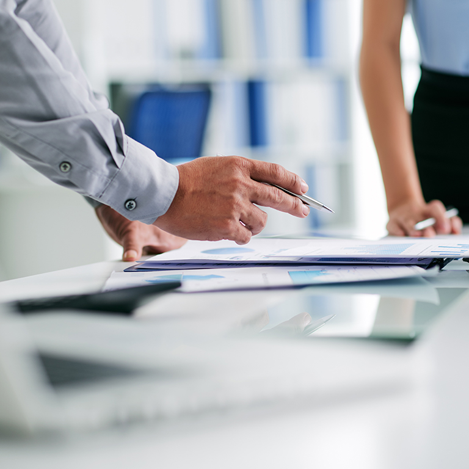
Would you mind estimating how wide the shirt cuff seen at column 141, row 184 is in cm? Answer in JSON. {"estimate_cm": 7.0}
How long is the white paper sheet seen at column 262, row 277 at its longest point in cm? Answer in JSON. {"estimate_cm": 32.2}
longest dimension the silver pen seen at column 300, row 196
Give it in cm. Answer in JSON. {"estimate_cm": 14.6}
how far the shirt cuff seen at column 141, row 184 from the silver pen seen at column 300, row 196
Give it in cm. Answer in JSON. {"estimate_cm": 17.7}
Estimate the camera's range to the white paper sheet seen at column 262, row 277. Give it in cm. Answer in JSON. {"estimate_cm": 79.4}
